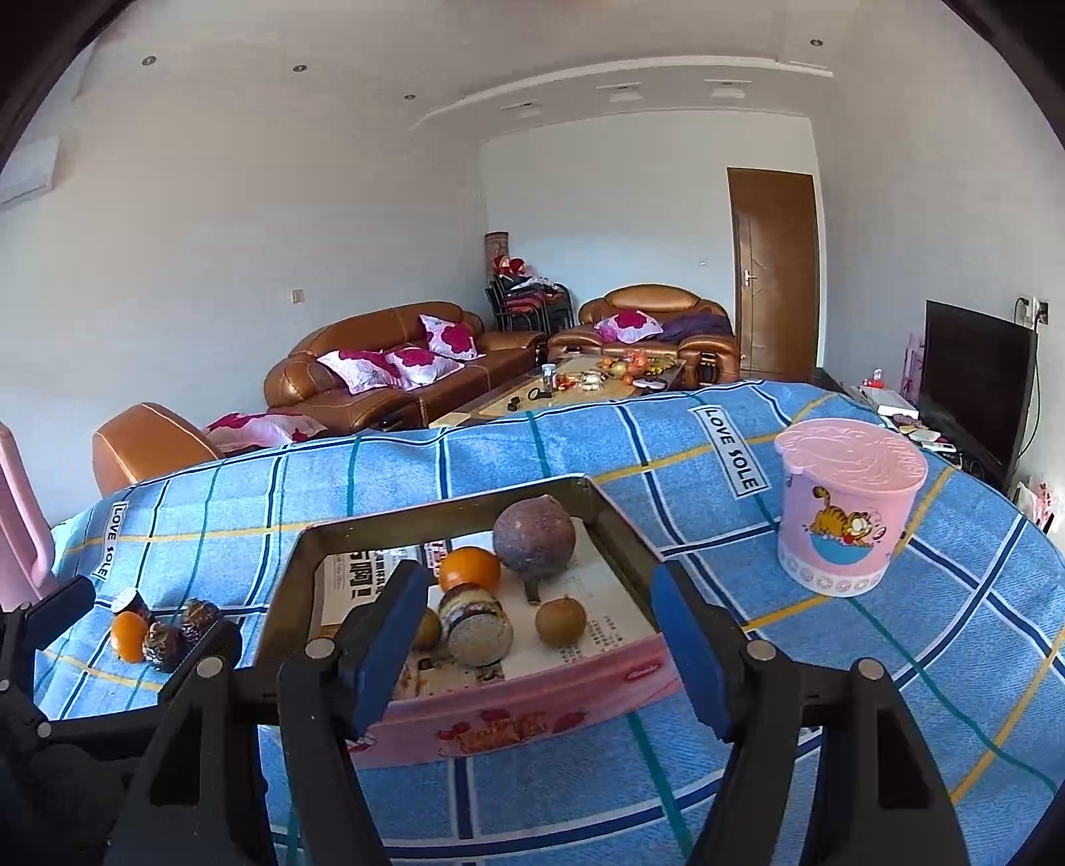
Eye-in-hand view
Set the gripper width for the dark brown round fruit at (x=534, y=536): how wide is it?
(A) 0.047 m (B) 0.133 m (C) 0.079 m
A
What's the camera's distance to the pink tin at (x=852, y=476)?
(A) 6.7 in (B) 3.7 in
A
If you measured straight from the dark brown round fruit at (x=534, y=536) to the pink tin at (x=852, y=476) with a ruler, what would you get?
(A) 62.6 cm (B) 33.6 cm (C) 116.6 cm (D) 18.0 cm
D
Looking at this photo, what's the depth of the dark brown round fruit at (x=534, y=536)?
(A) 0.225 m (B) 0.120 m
A
